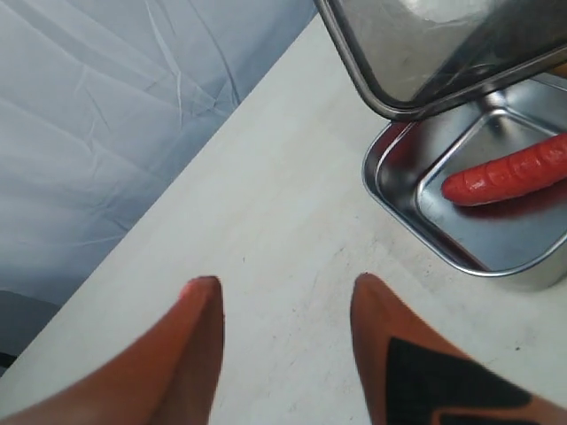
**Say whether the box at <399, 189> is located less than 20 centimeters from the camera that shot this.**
no

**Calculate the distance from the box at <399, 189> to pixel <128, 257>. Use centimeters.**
41.5 centimeters

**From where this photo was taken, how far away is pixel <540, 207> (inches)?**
11.4 inches

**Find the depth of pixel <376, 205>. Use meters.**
0.379 meters

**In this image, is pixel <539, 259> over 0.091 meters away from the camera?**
yes

